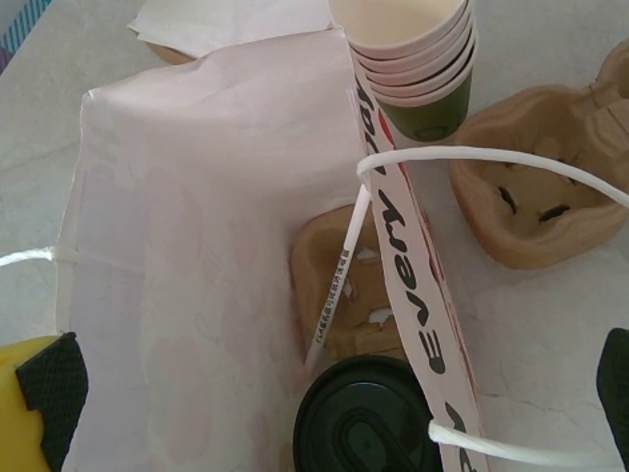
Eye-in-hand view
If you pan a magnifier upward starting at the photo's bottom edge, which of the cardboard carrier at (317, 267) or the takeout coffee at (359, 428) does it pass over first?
The takeout coffee
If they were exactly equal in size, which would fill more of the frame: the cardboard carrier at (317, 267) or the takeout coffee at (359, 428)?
The takeout coffee
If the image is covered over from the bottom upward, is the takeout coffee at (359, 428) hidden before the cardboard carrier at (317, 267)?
Yes
